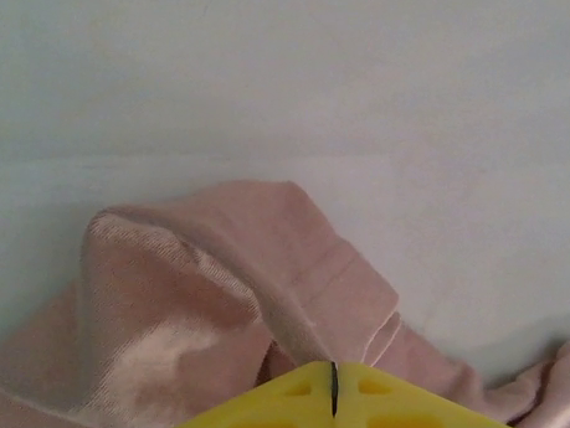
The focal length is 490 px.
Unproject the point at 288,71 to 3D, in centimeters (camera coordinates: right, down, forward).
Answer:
(0.2, -5.1, 17.5)

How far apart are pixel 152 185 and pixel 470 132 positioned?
0.14 metres

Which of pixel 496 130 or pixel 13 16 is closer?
pixel 13 16

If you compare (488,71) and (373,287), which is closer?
(373,287)

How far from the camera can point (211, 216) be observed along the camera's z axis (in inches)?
5.77

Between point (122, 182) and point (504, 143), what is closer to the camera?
point (122, 182)

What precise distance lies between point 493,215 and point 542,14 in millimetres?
110

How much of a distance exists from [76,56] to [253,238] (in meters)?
0.07

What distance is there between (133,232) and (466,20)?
0.564 feet

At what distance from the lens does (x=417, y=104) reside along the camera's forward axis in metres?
0.20

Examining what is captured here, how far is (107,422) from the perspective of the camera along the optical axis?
0.14m

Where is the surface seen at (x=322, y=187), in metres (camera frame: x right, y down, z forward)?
(0.014, -0.010, 0.179)

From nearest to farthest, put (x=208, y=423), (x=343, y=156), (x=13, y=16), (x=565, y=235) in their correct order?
1. (x=208, y=423)
2. (x=13, y=16)
3. (x=343, y=156)
4. (x=565, y=235)

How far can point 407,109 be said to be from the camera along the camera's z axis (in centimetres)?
19.7

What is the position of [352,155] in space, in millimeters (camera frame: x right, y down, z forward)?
(26, -22, 185)

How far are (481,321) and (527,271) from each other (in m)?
0.04

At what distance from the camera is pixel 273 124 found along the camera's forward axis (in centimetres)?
17.2

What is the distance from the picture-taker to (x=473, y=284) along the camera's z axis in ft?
0.68

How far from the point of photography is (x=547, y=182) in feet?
0.76

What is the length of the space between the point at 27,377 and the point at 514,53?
0.23 metres

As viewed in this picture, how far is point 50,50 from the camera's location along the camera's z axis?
0.14 metres

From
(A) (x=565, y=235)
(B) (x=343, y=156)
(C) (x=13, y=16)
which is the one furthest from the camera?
(A) (x=565, y=235)

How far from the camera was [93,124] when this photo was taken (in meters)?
0.15
